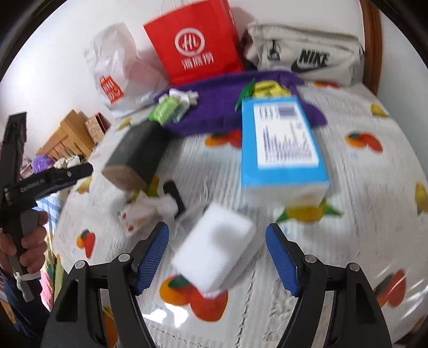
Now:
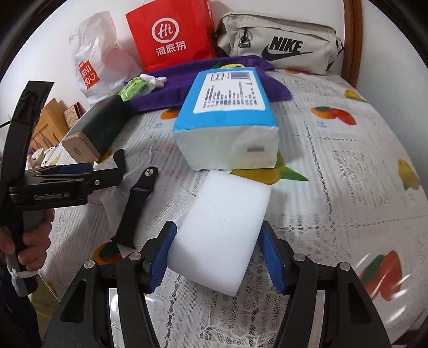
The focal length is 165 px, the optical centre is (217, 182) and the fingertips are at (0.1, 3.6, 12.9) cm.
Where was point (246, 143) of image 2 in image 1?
[302, 194]
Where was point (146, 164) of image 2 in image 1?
[205, 201]
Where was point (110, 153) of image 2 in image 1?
[157, 182]
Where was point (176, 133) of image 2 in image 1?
[246, 188]
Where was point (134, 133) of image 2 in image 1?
[180, 161]
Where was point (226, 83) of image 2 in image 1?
[278, 124]
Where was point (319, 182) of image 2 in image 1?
[352, 216]
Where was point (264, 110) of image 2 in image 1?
[318, 164]
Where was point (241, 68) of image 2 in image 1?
[284, 98]
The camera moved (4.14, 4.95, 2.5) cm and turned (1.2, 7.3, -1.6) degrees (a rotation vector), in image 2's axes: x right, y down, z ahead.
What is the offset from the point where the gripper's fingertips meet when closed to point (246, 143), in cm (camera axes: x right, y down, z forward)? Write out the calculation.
Match in image 1: (302, 194)
Lens distortion: large, but it has little effect on this depth
Without the rotation = (302, 194) rotated by (-1.2, -7.3, 1.6) degrees = (277, 199)
Disparity in y = 199 − 143 = 56 px
Pixels from centre = 199 − 182 = 17 px
Depth = (focal length × move down − pixels from centre × move ahead) / disparity = (165 × 4.95 − 17 × 2.5) / 56 = (816.75 − 42.5) / 56 = 774.25 / 56 = 13.8 cm
Right of the camera = (x − centre x) × depth / focal length = (246 − 217) × 13.8 / 165 = 2.4 cm
Down from the camera = (y − centre y) × depth / focal length = (143 − 182) × 13.8 / 165 = -3.3 cm
Offset = (right, down, depth) − fingertips = (2.4, -3.3, 13.8) − (0.1, 3.6, 12.9) = (2.3, -6.9, 0.9) cm
Between the fingers? no
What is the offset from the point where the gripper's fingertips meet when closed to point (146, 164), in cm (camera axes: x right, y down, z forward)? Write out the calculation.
Match in image 1: (205, 201)
Lens distortion: small
Without the rotation = (205, 201) rotated by (-1.2, -7.3, 1.6) degrees = (183, 204)
Disparity in y = 204 − 164 = 40 px
Pixels from centre = 204 − 182 = 22 px
Depth = (focal length × move down − pixels from centre × move ahead) / disparity = (165 × 4.95 − 22 × 2.5) / 40 = (816.75 − 55) / 40 = 761.75 / 40 = 19.0 cm
Right of the camera ≈ -8.8 cm
Down from the camera ≈ -2.2 cm
Offset = (right, down, depth) − fingertips = (-8.8, -2.2, 19.0) − (0.1, 3.6, 12.9) = (-8.9, -5.8, 6.1) cm
Between the fingers? no
